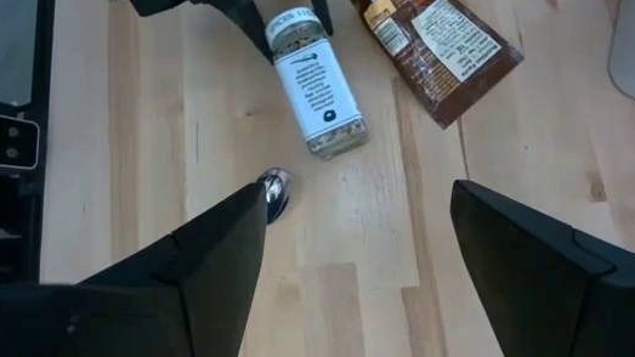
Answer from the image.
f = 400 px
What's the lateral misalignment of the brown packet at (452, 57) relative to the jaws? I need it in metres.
0.081 metres right.
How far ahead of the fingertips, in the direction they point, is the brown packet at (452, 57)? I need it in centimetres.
20.4 centimetres.
